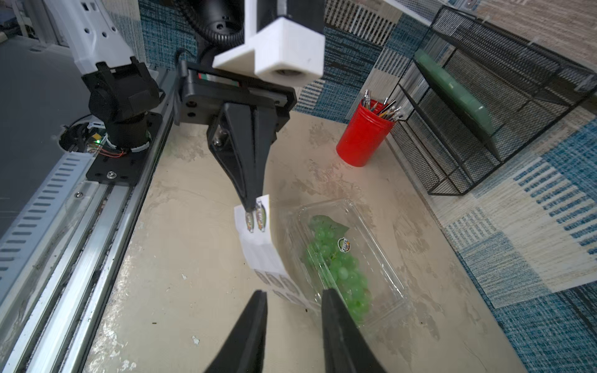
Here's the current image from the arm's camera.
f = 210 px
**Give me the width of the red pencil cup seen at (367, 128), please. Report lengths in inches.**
4.0in

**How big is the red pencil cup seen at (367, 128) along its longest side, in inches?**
5.9in

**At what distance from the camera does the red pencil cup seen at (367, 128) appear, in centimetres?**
56.1cm

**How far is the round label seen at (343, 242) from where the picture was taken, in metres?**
0.336m

